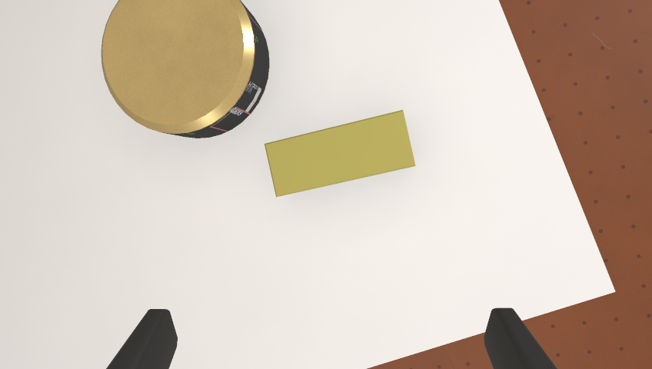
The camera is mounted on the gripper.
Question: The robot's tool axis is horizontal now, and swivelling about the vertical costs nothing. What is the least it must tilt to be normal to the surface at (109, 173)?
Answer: about 90°

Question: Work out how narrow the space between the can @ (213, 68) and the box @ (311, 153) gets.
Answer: about 0.9 inches

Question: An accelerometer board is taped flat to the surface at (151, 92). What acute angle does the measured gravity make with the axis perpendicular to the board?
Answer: about 0°

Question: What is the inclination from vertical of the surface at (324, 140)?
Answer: about 90°

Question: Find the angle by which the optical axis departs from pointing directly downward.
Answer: about 8°

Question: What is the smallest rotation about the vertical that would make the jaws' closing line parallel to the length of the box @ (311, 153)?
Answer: about 12°

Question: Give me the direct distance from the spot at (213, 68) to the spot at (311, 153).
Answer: about 2.6 inches

